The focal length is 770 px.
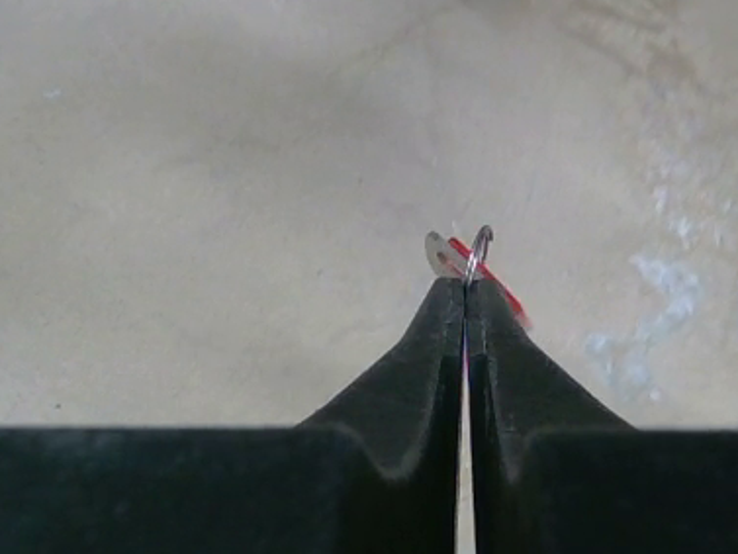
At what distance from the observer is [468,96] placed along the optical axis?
0.965ft

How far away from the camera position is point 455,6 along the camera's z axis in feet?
0.971

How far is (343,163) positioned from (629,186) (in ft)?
0.370

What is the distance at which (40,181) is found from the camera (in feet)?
0.943

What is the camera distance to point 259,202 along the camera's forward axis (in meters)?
0.289

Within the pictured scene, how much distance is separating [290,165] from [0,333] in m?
0.115

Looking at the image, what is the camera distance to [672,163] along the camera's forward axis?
29.5 centimetres

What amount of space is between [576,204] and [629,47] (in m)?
0.070

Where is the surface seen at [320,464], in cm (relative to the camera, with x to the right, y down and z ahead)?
(-0.2, 0.8, 3.5)

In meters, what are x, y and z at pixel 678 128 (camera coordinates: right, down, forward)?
(0.126, -0.060, 0.296)

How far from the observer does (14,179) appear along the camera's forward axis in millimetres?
287

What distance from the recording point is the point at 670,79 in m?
0.297

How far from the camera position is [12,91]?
288mm

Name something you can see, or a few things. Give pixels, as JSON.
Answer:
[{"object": "red tag", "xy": [513, 304]}]

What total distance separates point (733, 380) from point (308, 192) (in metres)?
0.181
